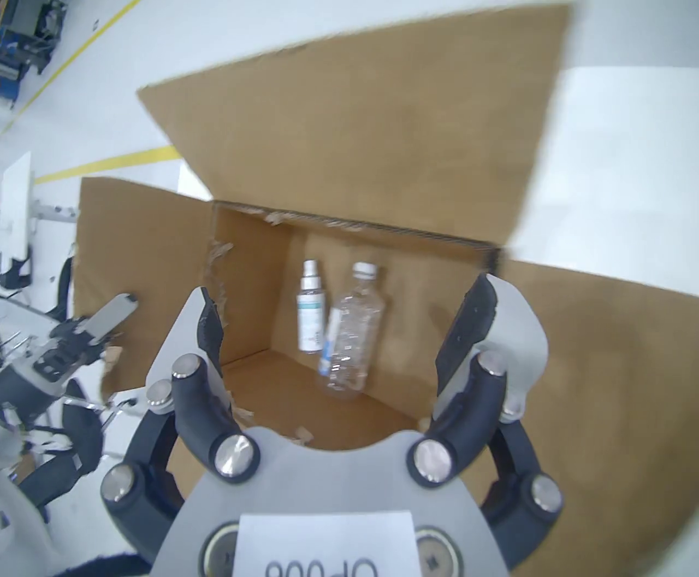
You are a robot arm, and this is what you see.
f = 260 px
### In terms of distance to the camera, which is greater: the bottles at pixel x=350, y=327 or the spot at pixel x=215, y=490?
The bottles at pixel x=350, y=327

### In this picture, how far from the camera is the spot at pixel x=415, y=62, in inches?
About 4.3 in

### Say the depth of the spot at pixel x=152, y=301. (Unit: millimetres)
About 283 mm

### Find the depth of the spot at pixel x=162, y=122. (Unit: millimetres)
About 218 mm

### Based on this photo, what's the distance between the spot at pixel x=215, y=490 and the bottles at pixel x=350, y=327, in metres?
About 0.284 m

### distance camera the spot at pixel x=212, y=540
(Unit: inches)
About 1.8 in

